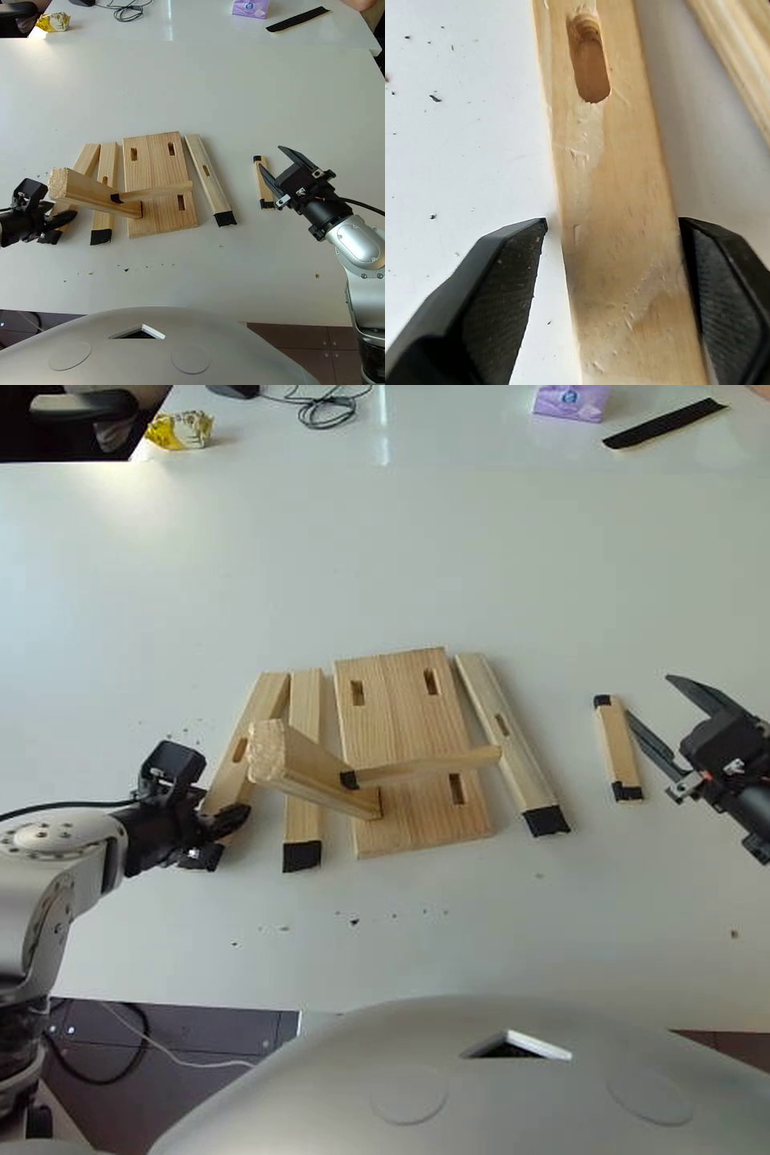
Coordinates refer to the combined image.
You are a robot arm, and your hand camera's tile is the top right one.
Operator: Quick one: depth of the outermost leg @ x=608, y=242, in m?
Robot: Approximately 0.080 m
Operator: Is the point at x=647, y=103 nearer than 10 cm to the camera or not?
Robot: Yes
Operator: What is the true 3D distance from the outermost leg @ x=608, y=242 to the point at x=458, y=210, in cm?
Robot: Approximately 6.9 cm
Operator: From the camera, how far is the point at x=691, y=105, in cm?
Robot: Approximately 10.5 cm
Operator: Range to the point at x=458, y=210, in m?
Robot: Approximately 0.111 m
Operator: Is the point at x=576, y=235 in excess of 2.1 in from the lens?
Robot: Yes
